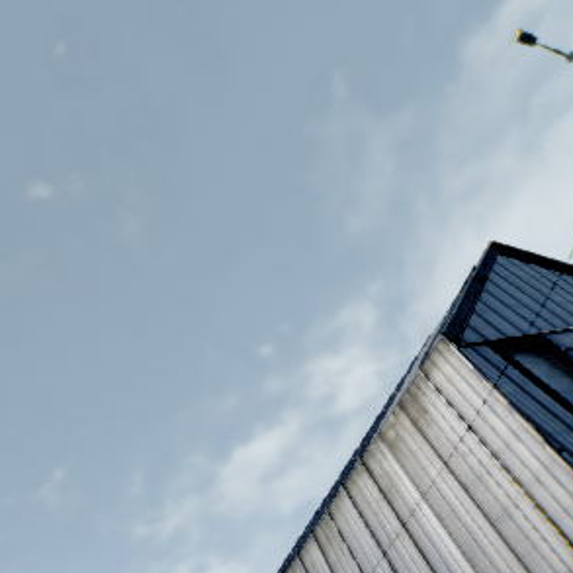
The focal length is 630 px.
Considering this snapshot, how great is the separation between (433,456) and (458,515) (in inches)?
76.3

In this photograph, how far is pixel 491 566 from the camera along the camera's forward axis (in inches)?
699

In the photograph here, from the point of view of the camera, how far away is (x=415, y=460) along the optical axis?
2066cm

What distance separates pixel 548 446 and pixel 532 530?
91.9 inches

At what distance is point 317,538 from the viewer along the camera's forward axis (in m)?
24.3

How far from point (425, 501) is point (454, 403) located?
3.36 m

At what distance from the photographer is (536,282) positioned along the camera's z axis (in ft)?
99.0

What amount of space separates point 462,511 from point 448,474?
116 centimetres

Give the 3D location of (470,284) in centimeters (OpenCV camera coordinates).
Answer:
(714, 15, 2617)

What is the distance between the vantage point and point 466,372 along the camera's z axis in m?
19.5

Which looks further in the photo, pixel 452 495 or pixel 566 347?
pixel 566 347

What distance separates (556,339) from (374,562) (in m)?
10.6

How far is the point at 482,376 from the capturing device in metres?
18.9

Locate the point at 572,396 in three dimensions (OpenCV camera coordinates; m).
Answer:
(9.53, 3.91, 22.29)

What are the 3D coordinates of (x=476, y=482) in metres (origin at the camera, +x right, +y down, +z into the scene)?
(5.47, 5.86, 18.60)

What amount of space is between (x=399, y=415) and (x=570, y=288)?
556 inches

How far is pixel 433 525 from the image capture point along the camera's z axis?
1966 centimetres

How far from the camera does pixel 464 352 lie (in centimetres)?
2073

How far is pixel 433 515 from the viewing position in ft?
64.7
